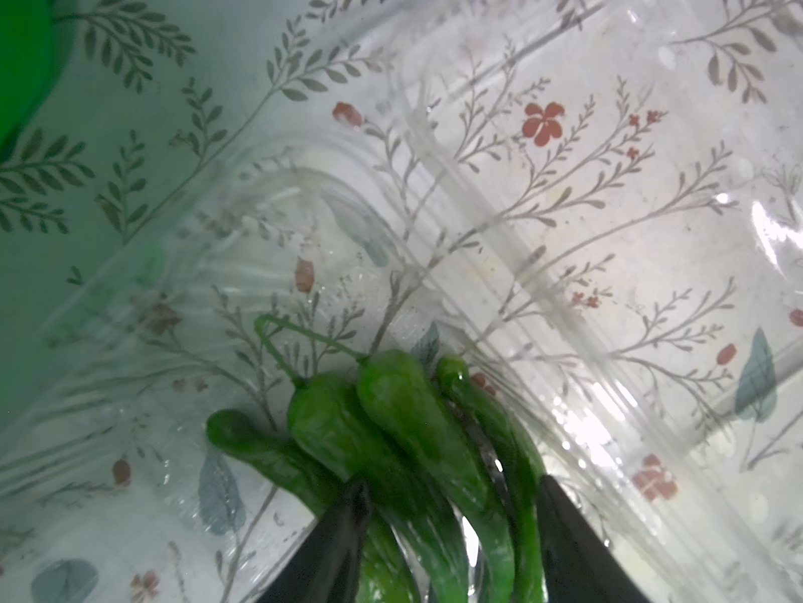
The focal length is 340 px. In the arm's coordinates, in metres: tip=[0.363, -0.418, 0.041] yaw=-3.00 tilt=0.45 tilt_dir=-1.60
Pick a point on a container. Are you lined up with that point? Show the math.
Container: at (508, 216)
Spot straight below the gripper: (447, 482)
Error right in the picture ≈ 0.022 m
Error up in the picture ≈ 0.076 m
Picture right, in the arm's axes = (cos(yaw), sin(yaw)) = (cos(-3.00), sin(-3.00)) = (-0.990, -0.141)
Picture up, in the arm's axes = (-sin(yaw), cos(yaw)) = (0.141, -0.990)
Move = error right * picture right + error up * picture up = 0.022 * (-0.990, -0.141) + 0.076 * (0.141, -0.990) = (-0.011, -0.078) m
Goal = tip + move = (0.363, -0.418) + (-0.011, -0.078) = (0.352, -0.496) m
Length of the move = sqrt((-0.011)^2 + (-0.078)^2) = 0.079 m
Lined up (within 0.02 m)? 0.079 >= 0.02, so no
